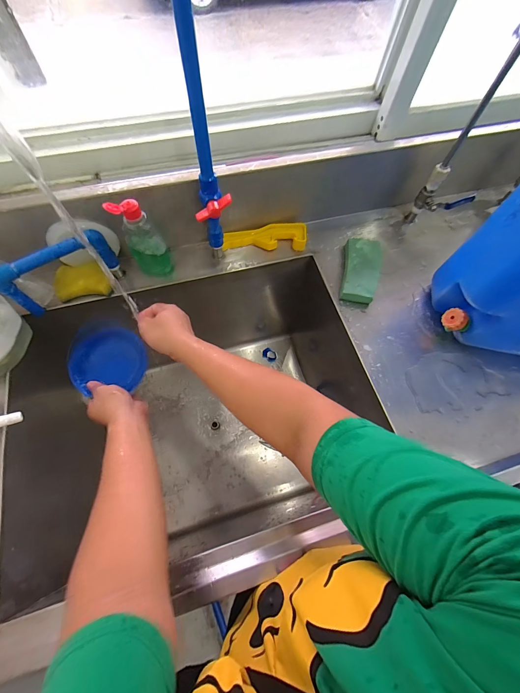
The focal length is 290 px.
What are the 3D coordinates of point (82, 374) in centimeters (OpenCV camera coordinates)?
(-30.3, 4.8, 50.1)

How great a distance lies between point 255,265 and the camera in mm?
634

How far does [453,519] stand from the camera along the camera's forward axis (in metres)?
0.175

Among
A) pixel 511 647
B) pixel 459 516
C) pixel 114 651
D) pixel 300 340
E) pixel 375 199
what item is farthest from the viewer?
pixel 300 340

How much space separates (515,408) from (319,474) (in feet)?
1.515

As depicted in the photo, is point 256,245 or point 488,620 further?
point 256,245

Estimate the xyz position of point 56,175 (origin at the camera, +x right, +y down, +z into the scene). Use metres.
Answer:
(-0.357, -0.300, 0.515)

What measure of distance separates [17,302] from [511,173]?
1.063 m

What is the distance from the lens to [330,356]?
841 millimetres

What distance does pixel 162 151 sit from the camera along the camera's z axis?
524mm

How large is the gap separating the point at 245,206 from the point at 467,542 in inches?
24.00

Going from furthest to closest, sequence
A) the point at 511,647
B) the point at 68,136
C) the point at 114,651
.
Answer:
the point at 68,136 → the point at 114,651 → the point at 511,647

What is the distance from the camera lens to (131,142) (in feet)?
1.655

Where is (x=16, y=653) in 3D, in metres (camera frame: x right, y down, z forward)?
(-0.294, 0.371, 0.354)

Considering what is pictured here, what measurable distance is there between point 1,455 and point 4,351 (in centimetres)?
16.2

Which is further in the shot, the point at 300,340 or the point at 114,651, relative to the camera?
the point at 300,340

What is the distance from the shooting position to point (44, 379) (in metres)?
0.605

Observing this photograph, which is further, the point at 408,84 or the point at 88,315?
the point at 88,315

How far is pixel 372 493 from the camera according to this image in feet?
0.718

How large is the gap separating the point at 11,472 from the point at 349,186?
81.4 cm

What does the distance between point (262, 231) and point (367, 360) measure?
0.344 m

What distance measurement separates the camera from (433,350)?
557 millimetres

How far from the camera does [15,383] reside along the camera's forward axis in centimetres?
56.1
